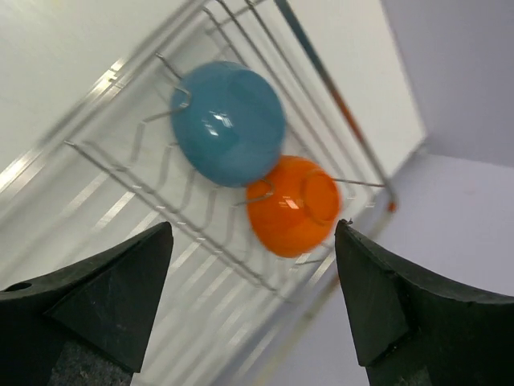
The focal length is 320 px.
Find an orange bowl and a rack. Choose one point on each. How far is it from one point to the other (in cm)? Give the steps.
Orange bowl: at (293, 205), depth: about 30.9 cm
Rack: at (104, 209), depth: about 31.2 cm
Offset in the image plane: about 18.7 cm
Depth offset = 31.2 - 30.9 = 0.3 cm
Distance = sqrt(offset in the image plane^2 + depth offset^2) = sqrt(18.7^2 + 0.3^2) = 18.7 cm
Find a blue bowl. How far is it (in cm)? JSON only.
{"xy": [229, 122], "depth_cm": 24.8}
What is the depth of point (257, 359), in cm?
38.6
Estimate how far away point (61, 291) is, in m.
0.072
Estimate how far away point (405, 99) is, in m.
0.502
